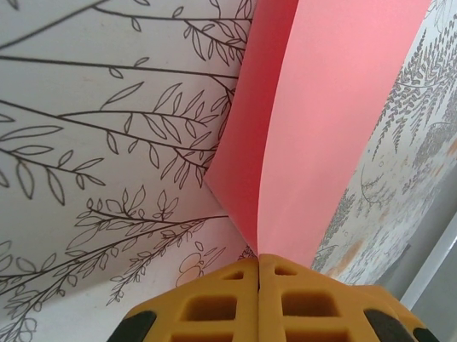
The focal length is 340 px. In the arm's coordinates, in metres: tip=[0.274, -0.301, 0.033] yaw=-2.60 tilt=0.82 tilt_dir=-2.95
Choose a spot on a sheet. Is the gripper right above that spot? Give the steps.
Sheet: pixel (324, 115)
Where the gripper would land: (205, 225)
Offset right in the image ≈ 0.052 m
Offset up in the image ≈ 0.017 m
Image right, in the arm's axes = (cos(yaw), sin(yaw)) = (cos(-2.60), sin(-2.60)) = (-0.857, -0.516)
Image up, in the arm's axes = (-sin(yaw), cos(yaw)) = (0.516, -0.857)
Move = offset right * image right + offset up * image up = 0.052 * (-0.857, -0.516) + 0.017 * (0.516, -0.857) = (-0.036, -0.041) m
New position = tip + move = (0.274, -0.301) + (-0.036, -0.041) = (0.238, -0.342) m
Length of the move = sqrt((-0.036)^2 + (-0.041)^2) = 0.055 m
Lined up (within 0.02 m)? 0.055 >= 0.02, so no
